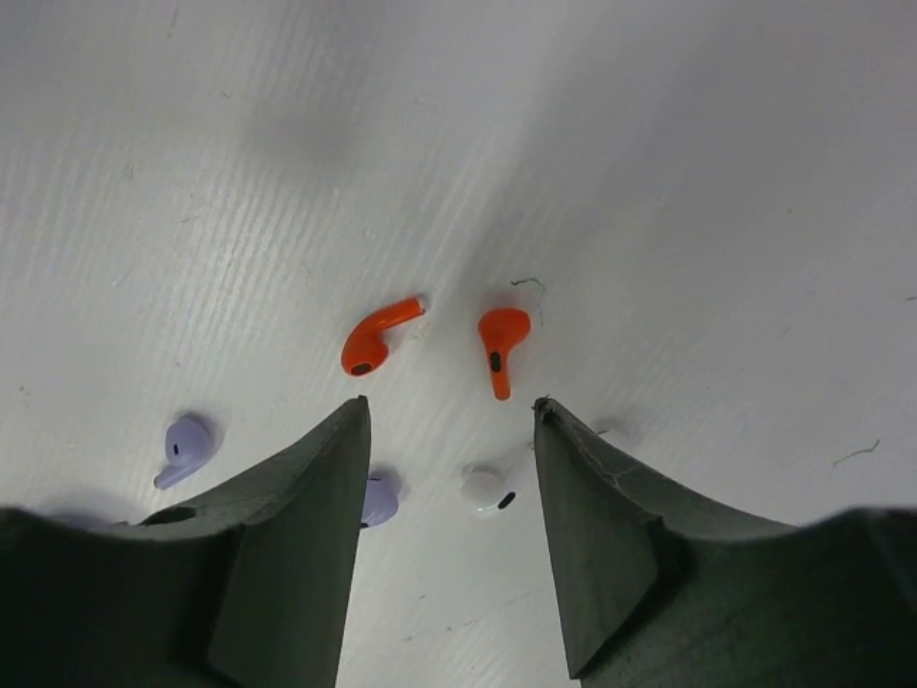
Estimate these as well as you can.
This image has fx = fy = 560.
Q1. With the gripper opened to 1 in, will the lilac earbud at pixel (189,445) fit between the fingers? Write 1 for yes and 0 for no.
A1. 1

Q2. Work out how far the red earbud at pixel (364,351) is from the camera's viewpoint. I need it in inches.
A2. 6.8

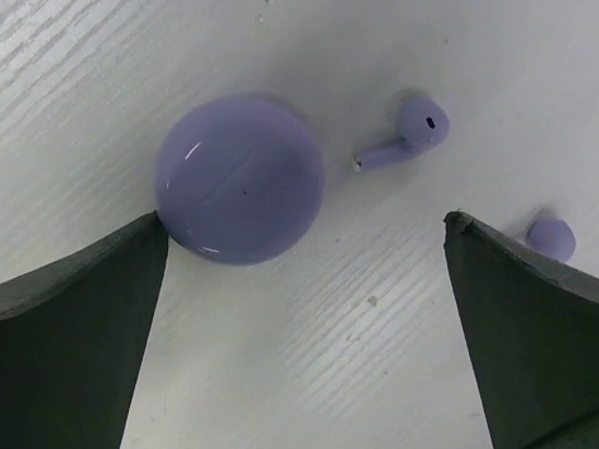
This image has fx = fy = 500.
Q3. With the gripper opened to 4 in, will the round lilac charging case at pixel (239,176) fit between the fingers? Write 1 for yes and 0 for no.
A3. 1

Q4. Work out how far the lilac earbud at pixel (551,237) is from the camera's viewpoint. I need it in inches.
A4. 6.9

